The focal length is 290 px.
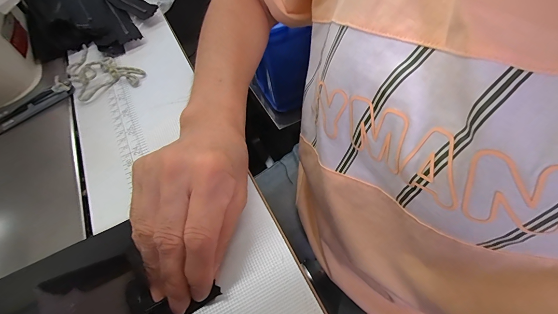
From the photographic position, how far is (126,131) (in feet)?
0.865

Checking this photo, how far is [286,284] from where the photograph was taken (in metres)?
0.182

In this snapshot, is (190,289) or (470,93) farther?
(190,289)

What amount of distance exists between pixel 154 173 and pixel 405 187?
6.09 inches

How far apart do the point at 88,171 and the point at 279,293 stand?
0.598 feet

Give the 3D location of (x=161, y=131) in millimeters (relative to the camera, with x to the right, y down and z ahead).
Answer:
(-106, -23, 262)

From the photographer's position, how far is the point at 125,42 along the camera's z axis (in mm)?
329

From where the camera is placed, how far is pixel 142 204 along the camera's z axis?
0.167 m

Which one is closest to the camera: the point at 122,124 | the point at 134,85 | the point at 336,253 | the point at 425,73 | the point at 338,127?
the point at 425,73

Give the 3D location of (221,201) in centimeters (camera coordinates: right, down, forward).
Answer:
(-3.2, 2.5, 16.0)

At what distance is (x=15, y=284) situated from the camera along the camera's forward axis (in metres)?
0.187

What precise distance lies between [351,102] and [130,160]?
7.32 inches

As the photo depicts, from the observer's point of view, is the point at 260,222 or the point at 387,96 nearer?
the point at 387,96

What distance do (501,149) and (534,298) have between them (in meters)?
0.101

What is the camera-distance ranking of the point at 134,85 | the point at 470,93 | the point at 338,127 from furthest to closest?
the point at 134,85, the point at 338,127, the point at 470,93

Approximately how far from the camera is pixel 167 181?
6.25 inches

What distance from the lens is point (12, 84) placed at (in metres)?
0.293

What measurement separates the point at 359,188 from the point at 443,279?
90 mm

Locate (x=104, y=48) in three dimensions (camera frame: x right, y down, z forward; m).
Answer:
(-0.198, -0.123, 0.329)

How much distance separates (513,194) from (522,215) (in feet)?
0.042

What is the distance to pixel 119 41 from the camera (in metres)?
0.333

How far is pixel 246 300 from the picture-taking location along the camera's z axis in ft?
0.584

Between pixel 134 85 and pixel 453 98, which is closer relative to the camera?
pixel 453 98
